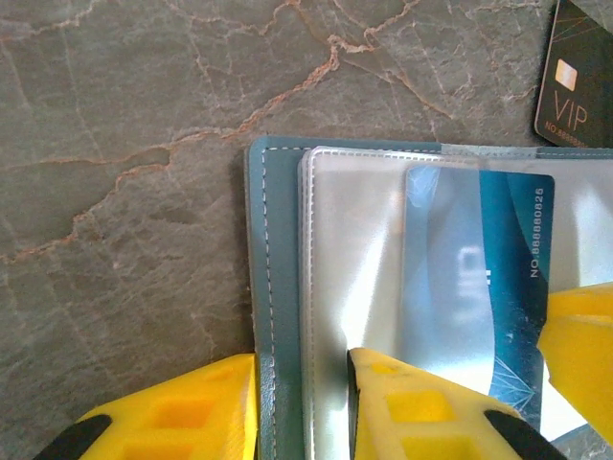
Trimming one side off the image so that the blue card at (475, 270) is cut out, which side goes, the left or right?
right

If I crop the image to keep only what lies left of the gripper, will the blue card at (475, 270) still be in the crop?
no

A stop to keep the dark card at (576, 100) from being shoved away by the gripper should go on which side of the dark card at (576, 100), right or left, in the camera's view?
right

